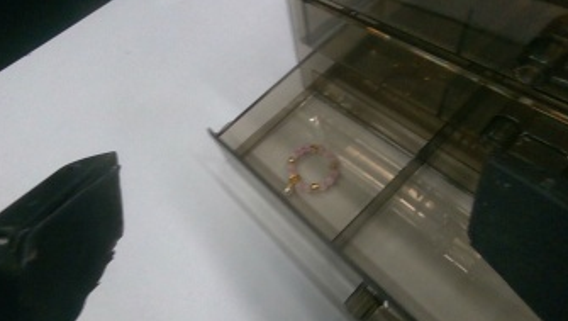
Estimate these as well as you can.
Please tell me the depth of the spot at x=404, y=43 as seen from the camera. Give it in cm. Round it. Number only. 14
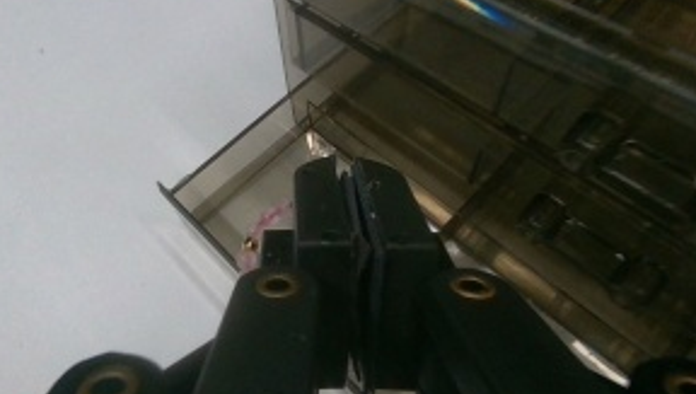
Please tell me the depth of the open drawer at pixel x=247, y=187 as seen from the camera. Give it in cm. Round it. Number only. 21
